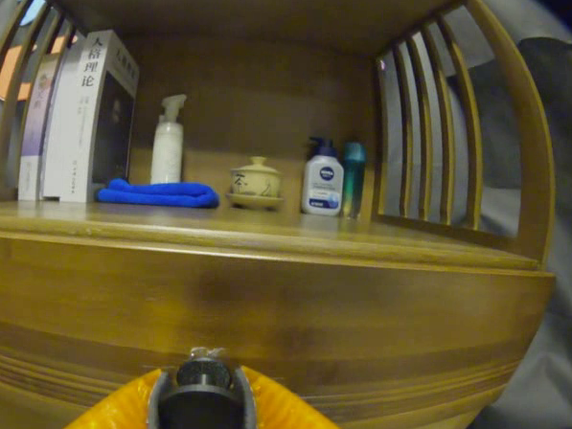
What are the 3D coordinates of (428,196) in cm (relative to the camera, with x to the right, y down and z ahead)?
(19.4, -3.2, 38.2)

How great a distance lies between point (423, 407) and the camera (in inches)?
6.69

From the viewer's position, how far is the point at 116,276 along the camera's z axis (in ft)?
0.415

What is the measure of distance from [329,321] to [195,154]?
398 millimetres

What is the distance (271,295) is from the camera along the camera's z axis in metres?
0.142

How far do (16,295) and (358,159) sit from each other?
48.9 centimetres

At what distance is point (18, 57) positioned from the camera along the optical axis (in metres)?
0.222

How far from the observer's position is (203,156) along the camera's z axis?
0.471 metres

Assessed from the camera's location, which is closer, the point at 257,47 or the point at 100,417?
the point at 100,417

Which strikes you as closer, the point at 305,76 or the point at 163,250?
the point at 163,250

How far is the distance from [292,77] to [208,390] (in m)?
0.534

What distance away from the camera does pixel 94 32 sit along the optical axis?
0.272m

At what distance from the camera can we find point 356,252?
16.1 cm

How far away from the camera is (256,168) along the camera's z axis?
42.3cm

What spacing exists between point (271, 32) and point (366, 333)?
53.4cm

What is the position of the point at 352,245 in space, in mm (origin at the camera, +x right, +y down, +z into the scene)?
(36, 18, 163)

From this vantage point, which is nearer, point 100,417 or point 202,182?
point 100,417

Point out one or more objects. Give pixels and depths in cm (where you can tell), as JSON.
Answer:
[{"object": "white pump bottle", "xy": [168, 142], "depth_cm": 41.2}, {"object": "small lidded cup", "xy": [256, 180], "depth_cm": 41.3}, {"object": "white lotion bottle", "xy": [323, 180], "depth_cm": 47.6}, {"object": "round dark knob", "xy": [200, 402], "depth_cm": 9.1}, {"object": "blue cloth", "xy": [158, 193], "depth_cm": 32.8}, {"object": "countertop", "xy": [199, 228]}]
